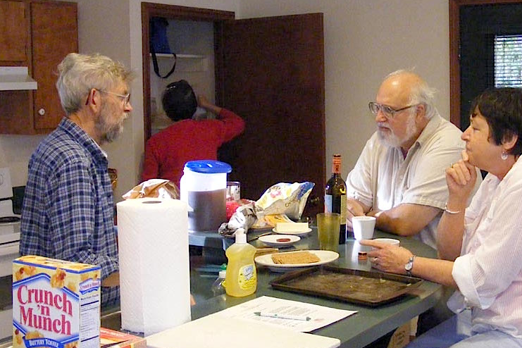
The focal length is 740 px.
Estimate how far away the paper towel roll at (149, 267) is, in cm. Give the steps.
Opposite edges: (151, 198), (156, 333)
Real span ~ 31.1 cm
Span in the image = sqrt((156 - 151)**2 + (333 - 198)**2) = 135 px
Distance = focal length * real span / span in the image = 740 * 31.1 / 135 = 170.5 cm
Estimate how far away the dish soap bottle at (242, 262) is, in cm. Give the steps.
Opposite edges: (241, 228), (241, 297)
Real span ~ 19.0 cm
Span in the image = 297 - 228 = 69 px
Distance = focal length * real span / span in the image = 740 * 19.0 / 69 = 203.8 cm
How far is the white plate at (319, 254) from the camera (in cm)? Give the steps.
Opposite edges: (256, 264), (339, 256)
Real span ~ 25.9 cm
Span in the image = sqrt((339 - 256)**2 + (264 - 256)**2) = 83 px
Distance = focal length * real span / span in the image = 740 * 25.9 / 83 = 230.9 cm
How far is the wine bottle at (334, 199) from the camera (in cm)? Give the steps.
Opposite edges: (339, 154), (339, 244)
Real span ~ 32.3 cm
Span in the image = 244 - 154 = 90 px
Distance = focal length * real span / span in the image = 740 * 32.3 / 90 = 265.6 cm
